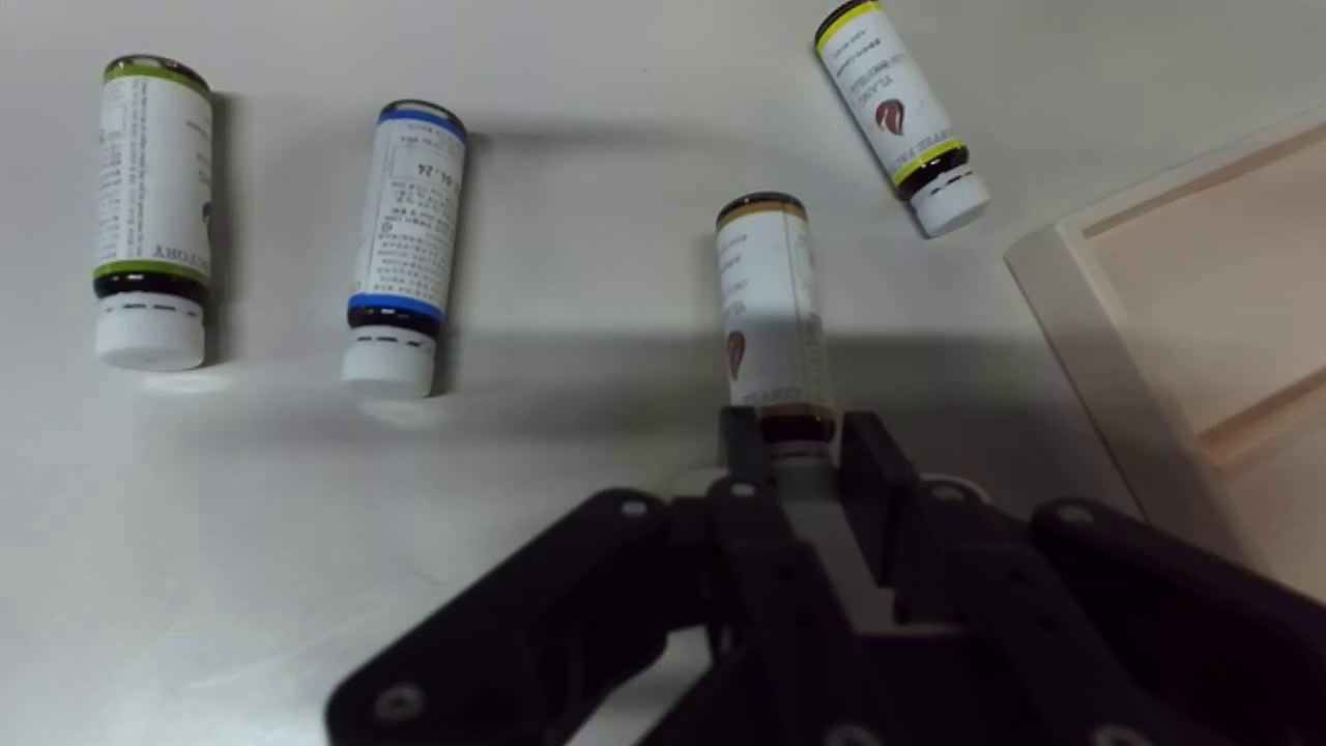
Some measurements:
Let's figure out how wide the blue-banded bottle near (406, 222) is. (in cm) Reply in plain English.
A gripper closing on the blue-banded bottle near (406, 222) needs an opening of about 2.3 centimetres.
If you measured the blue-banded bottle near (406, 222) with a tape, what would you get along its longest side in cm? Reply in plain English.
Measured end to end, the blue-banded bottle near (406, 222) is approximately 7.9 centimetres.
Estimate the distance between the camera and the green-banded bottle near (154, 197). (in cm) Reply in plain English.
The depth of the green-banded bottle near (154, 197) is 18.2 centimetres.
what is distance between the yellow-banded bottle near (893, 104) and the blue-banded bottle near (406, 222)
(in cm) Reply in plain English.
Measured point to point, the yellow-banded bottle near (893, 104) and the blue-banded bottle near (406, 222) are 15.1 centimetres apart.
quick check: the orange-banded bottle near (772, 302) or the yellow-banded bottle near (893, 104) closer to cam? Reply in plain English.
Between the orange-banded bottle near (772, 302) and the yellow-banded bottle near (893, 104), the one that comes first in depth is the orange-banded bottle.
